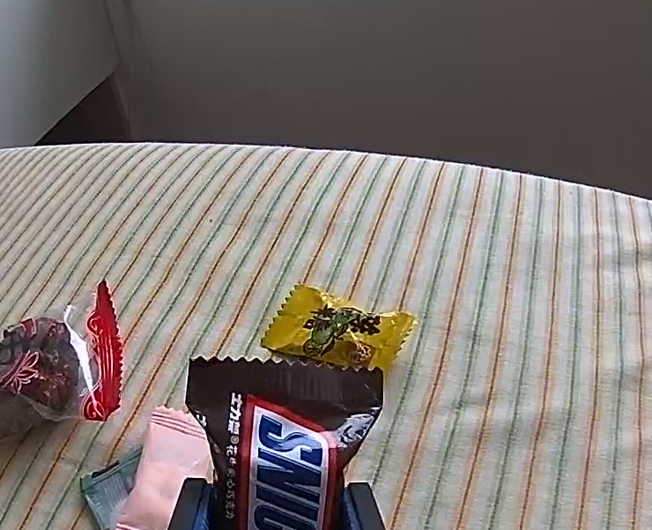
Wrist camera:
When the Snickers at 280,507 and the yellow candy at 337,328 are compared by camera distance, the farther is the yellow candy.
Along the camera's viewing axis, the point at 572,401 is 16.5 cm out.
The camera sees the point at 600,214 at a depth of 23.0 cm.
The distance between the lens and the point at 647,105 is 57.0 cm.
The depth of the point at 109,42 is 71.4 cm.
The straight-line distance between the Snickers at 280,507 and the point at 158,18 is 73.9 cm.
